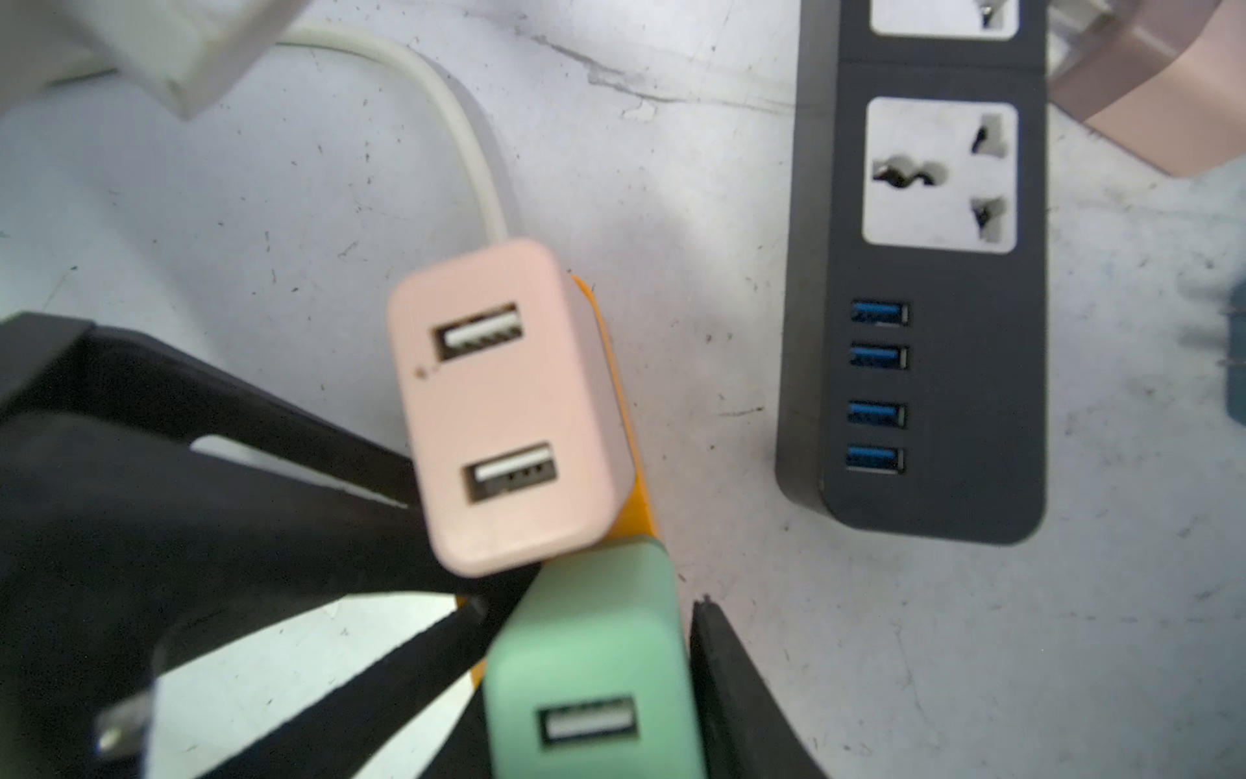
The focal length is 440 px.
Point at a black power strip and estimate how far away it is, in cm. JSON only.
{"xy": [910, 450], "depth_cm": 9.7}
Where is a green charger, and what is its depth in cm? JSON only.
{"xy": [590, 709], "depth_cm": 5.5}
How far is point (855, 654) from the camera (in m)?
0.123
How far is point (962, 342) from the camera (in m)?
0.099
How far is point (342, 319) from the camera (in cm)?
14.1
